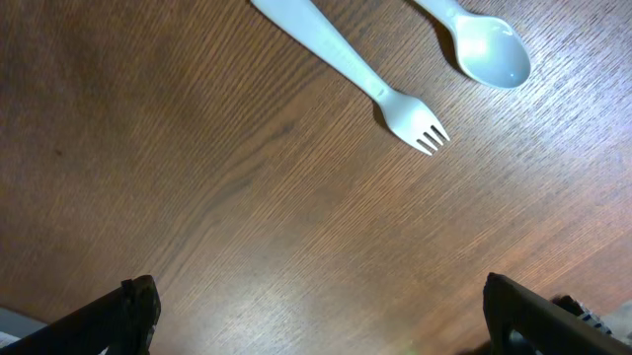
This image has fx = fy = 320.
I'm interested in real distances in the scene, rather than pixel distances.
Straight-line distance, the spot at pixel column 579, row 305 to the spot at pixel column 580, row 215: 108 millimetres.
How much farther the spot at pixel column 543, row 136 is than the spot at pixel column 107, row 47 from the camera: 42 millimetres.
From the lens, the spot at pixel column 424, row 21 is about 186 millimetres away.
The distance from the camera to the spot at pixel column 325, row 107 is 209 millimetres.
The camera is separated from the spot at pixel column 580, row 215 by 263 millimetres.
